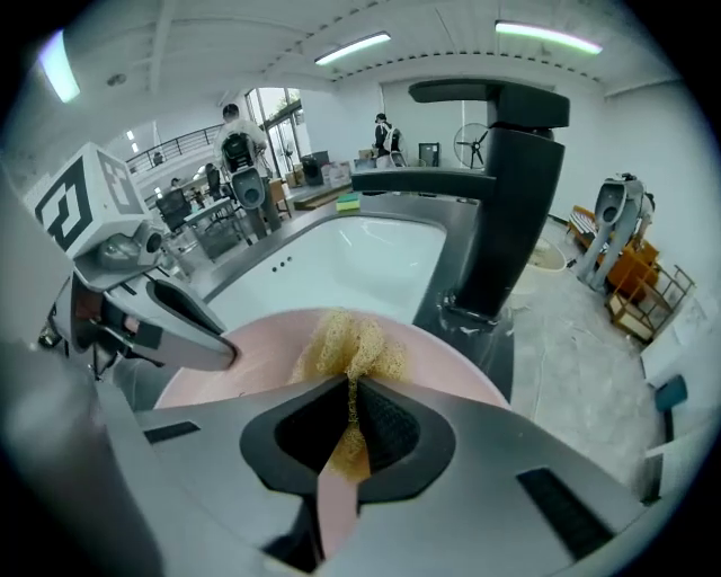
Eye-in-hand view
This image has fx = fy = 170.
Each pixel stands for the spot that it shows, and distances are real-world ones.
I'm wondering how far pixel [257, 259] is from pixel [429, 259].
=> about 33.6 centimeters
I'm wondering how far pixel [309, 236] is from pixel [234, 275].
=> about 18.3 centimeters
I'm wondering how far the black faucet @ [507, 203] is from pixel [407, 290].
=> about 26.4 centimeters
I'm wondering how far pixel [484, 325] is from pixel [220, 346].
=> about 21.5 centimeters
